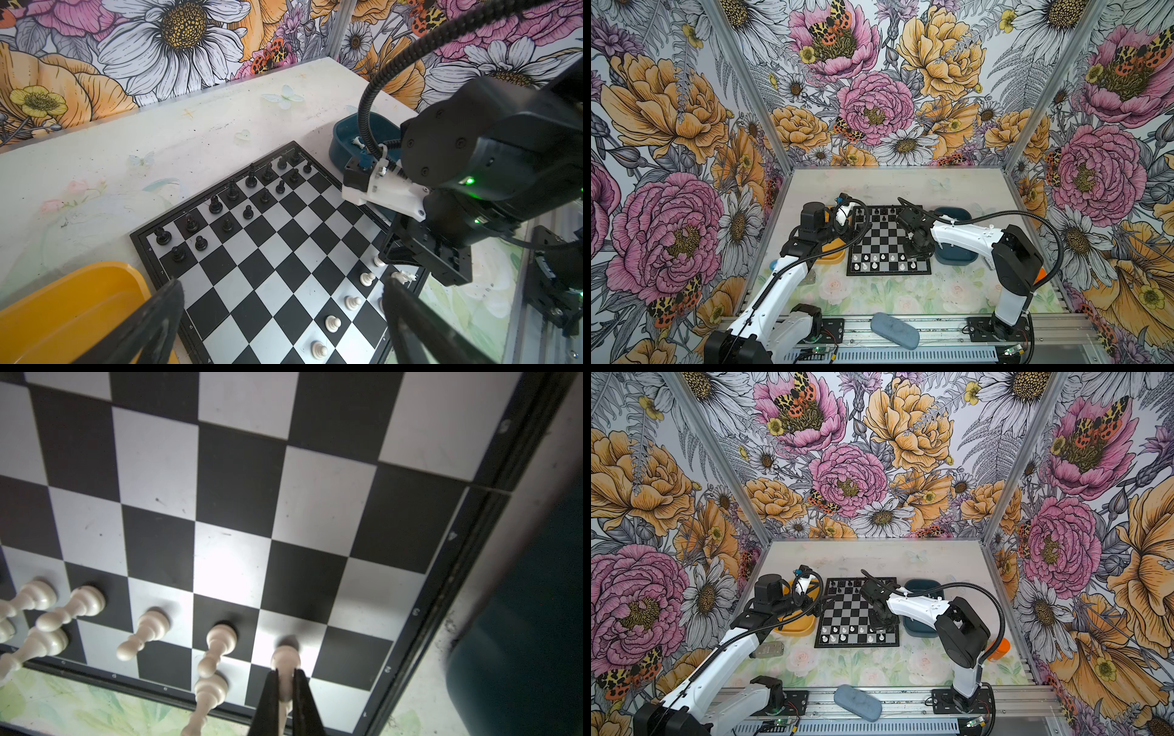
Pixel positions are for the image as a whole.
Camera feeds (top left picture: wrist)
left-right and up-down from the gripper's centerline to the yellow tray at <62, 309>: 228mm left, then 125mm down
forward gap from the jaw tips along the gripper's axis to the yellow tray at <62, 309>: 74mm
